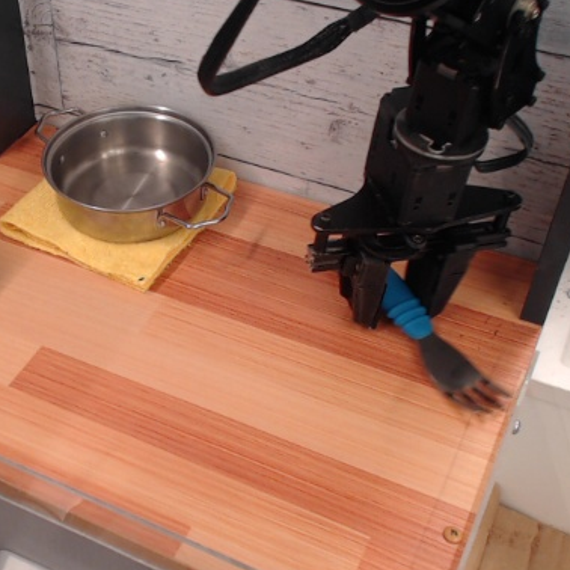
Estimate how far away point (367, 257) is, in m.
0.427
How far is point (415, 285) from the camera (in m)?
0.480
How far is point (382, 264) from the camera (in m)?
0.430
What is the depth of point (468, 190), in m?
0.441
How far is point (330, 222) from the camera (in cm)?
42.1
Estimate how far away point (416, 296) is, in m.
0.480
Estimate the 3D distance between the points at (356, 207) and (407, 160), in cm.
3.6
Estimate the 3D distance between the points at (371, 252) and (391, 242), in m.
0.017
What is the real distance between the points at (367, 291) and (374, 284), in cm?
0.5
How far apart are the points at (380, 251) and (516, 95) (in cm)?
9.1
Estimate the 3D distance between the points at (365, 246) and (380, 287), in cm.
2.3
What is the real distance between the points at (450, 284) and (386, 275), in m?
0.039
